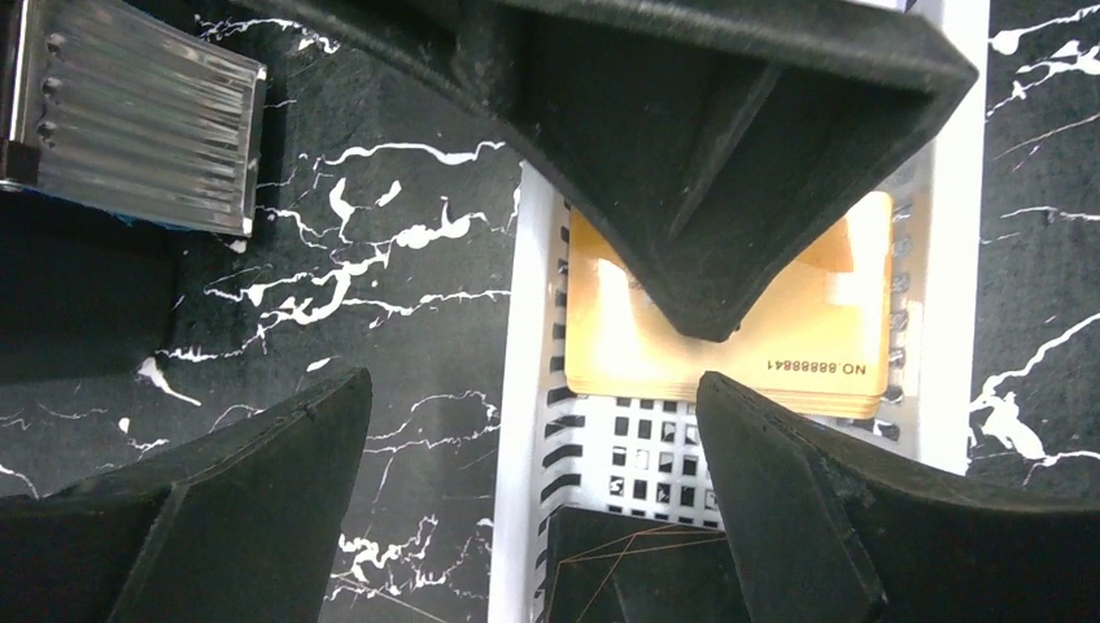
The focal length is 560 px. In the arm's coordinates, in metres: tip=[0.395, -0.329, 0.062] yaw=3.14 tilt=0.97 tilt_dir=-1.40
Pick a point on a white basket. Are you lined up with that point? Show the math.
White basket: pixel (601, 453)
Where the gripper would land if it went straight down: (530, 383)
Gap right in the image ≈ 0.014 m
Gap up in the image ≈ -0.024 m
Image right, in the arm's axes = (cos(yaw), sin(yaw)) = (cos(3.14), sin(3.14)) = (-1.000, 0.002)
Image up, in the arm's axes = (-sin(yaw), cos(yaw)) = (-0.002, -1.000)
Move = gap right · image right + gap up · image up = 0.014 · (-1.000, 0.002) + (-0.024) · (-0.002, -1.000) = (-0.014, 0.024) m
New position = tip + move = (0.395, -0.329) + (-0.014, 0.024) = (0.381, -0.305) m
Distance to move = √((-0.014)² + 0.024²) = 0.028 m
Lined up (within 0.02 m)? 0.028 ≥ 0.02, so no
